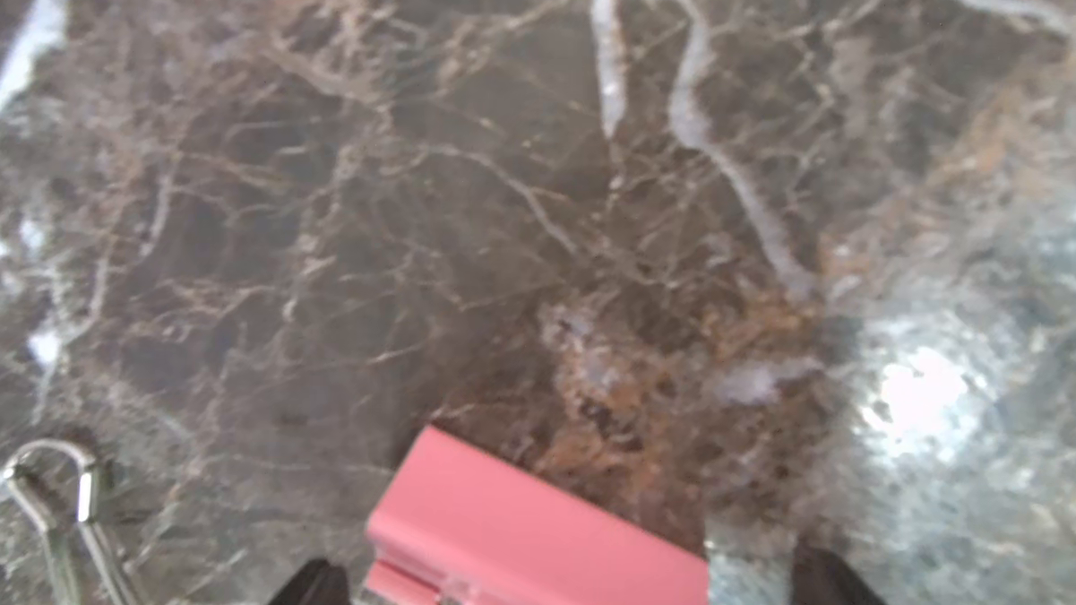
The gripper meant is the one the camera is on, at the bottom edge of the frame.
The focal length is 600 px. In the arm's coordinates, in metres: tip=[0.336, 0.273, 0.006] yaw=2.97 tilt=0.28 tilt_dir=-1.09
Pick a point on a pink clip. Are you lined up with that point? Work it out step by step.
Pink clip: at (529, 521)
Where the gripper would land: (565, 595)
Error right in the image ≈ -0.006 m
Error up in the image ≈ 0.012 m
Image right, in the arm's axes = (cos(yaw), sin(yaw)) = (cos(2.97), sin(2.97)) = (-0.985, 0.171)
Image up, in the arm's axes = (-sin(yaw), cos(yaw)) = (-0.171, -0.985)
Move = error right × image right + error up × image up = -0.006 × (-0.985, 0.171) + 0.012 × (-0.171, -0.985) = (0.004, -0.013) m
Goal = tip + move = (0.336, 0.273) + (0.004, -0.013) = (0.340, 0.260) m
Length of the move = √(0.004² + (-0.013)²) = 0.014 m
Lined up (within 0.02 m)? 0.014 < 0.02, so yes
